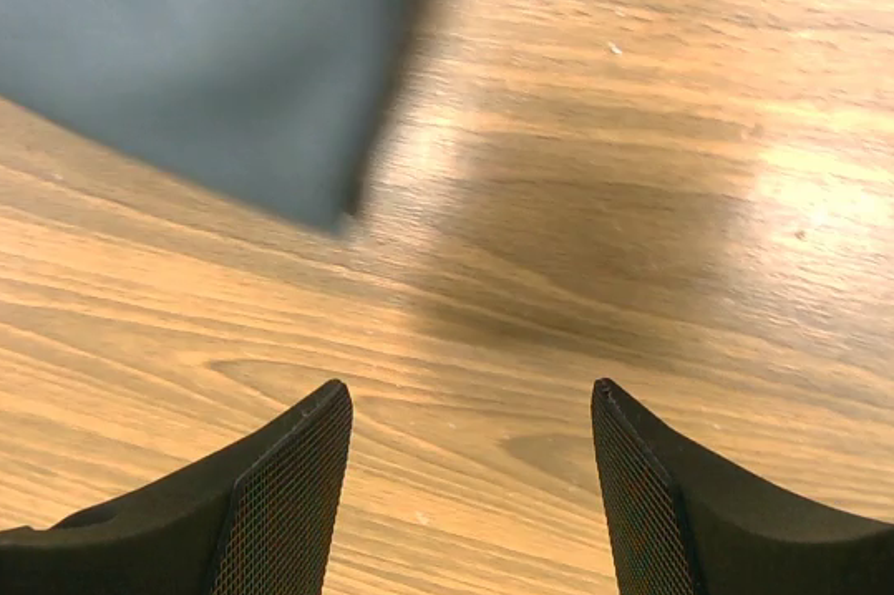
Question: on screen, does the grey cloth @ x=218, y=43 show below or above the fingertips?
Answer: above

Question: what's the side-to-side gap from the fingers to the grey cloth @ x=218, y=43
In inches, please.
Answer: 2.1 inches left

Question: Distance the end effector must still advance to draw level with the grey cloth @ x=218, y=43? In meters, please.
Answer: 0.055 meters

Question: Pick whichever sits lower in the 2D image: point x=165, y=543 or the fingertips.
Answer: point x=165, y=543

